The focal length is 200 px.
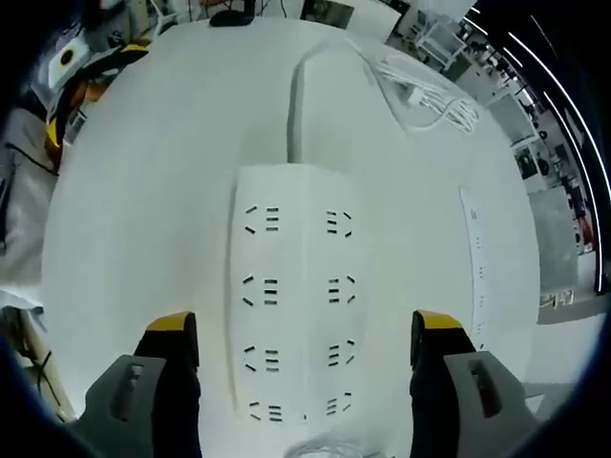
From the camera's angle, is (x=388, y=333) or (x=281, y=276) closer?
(x=281, y=276)

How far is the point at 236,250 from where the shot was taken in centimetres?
13.1

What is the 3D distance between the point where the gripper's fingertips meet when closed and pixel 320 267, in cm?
3.0

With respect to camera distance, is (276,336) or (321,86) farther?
(321,86)

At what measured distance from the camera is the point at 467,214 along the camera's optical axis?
0.730ft

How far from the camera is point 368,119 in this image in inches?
8.56

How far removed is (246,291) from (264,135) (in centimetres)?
14.3

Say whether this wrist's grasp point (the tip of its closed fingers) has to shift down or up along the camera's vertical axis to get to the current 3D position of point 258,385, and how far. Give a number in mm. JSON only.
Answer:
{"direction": "down", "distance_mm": 48}

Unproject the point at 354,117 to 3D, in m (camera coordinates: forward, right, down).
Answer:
(0.212, 0.060, -0.133)

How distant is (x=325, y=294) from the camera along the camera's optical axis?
0.405ft

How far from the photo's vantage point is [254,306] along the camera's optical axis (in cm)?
11.7

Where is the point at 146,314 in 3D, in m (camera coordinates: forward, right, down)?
(0.119, -0.132, 0.072)

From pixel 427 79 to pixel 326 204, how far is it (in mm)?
328

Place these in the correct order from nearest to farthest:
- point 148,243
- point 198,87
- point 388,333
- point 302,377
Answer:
1. point 302,377
2. point 148,243
3. point 388,333
4. point 198,87

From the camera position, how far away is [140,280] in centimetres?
12.5

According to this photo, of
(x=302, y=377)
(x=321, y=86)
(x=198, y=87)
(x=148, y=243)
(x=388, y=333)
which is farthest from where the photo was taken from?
(x=321, y=86)

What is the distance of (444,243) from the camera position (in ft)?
0.647

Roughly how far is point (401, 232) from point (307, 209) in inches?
4.22

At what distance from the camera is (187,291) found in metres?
0.134

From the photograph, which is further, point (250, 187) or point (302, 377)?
point (250, 187)

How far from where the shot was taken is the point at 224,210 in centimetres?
15.6

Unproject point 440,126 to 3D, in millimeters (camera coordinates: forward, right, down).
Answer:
(264, 240, -180)

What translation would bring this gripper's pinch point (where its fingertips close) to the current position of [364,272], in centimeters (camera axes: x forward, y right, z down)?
(1.3, 3.2, -2.3)

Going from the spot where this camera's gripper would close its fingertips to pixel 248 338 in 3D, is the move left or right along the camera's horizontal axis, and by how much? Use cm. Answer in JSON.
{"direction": "left", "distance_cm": 4.7}

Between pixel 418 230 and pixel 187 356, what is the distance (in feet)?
0.724

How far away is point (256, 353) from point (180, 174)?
0.521 ft

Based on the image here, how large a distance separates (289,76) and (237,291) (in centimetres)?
25.8
